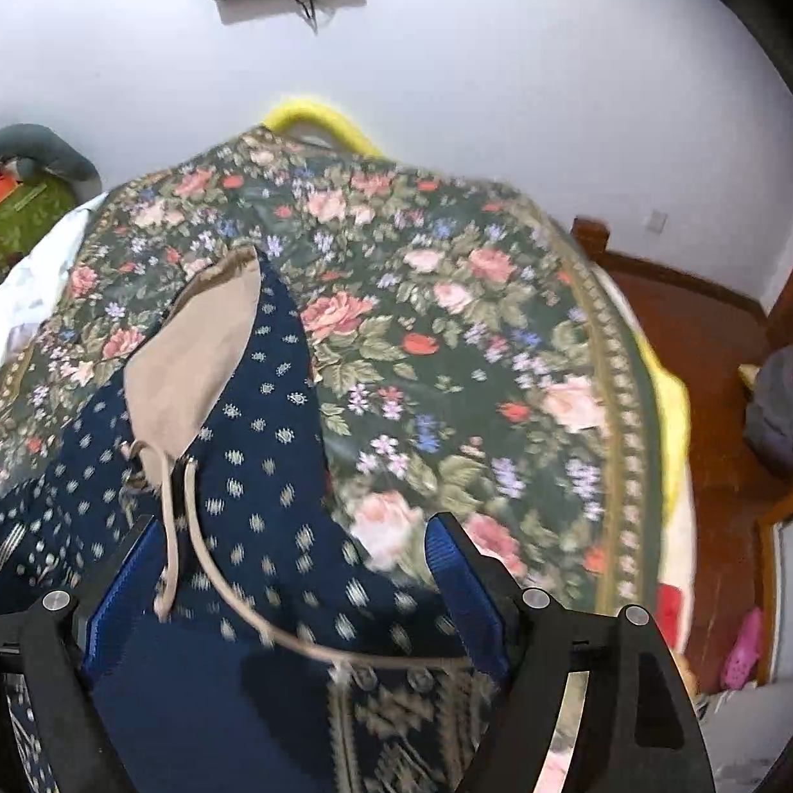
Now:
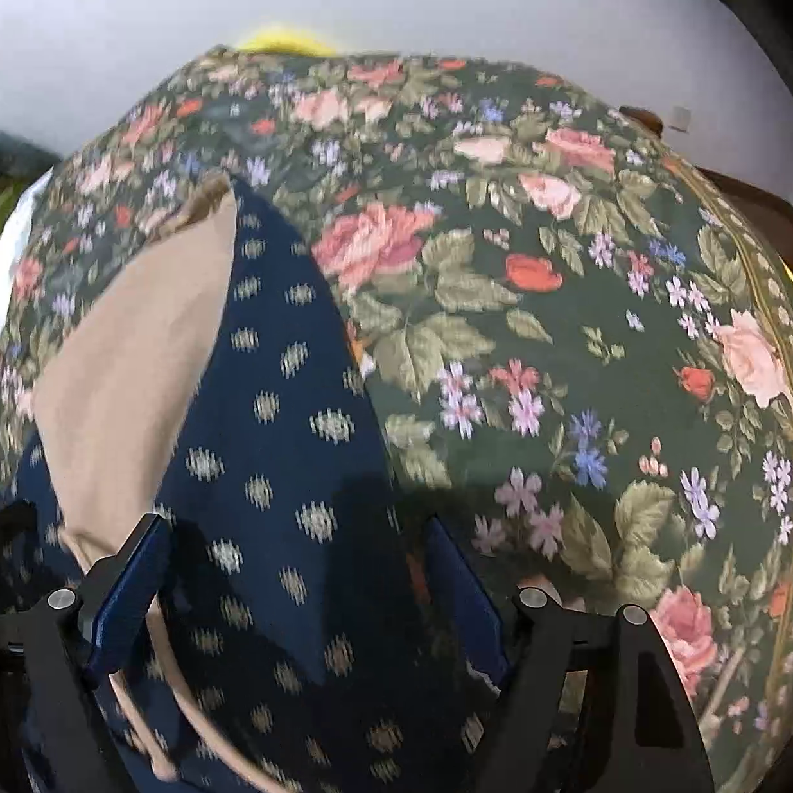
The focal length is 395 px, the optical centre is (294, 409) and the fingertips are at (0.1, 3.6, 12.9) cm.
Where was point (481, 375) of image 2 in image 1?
[373, 391]
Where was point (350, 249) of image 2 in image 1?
[321, 318]
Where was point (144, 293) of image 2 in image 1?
[202, 320]
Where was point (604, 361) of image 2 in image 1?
[444, 392]
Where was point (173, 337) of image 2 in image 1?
[215, 349]
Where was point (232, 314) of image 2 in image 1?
[252, 342]
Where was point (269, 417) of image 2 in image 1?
[267, 393]
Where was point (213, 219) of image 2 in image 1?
[241, 278]
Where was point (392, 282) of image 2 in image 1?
[340, 340]
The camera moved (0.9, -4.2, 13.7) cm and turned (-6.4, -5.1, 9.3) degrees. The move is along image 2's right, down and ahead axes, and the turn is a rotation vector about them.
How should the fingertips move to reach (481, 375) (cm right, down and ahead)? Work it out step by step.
Match in image 1: (373, 391)
Lens distortion: too large to triangulate
Estimated depth ≈ 12.2 cm
Right of the camera ≈ 6.3 cm
Down from the camera ≈ -1.1 cm
From the fingertips = (right, down, depth) - fingertips = (6.3, -1.1, 12.2) - (0.1, 3.6, 12.9) = (6.2, -4.7, -0.7) cm
Would the fingertips close on that exact spot? no
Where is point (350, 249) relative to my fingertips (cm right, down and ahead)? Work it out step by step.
Match in image 1: (321, 318)
Lens distortion: too large to triangulate
Estimated depth ≈ 17.1 cm
Right of the camera ≈ 2.6 cm
Down from the camera ≈ -7.4 cm
From the fingertips = (right, down, depth) - fingertips = (2.6, -7.4, 17.1) - (0.1, 3.6, 12.9) = (2.5, -11.0, 4.2) cm
Would the fingertips close on that exact spot? no
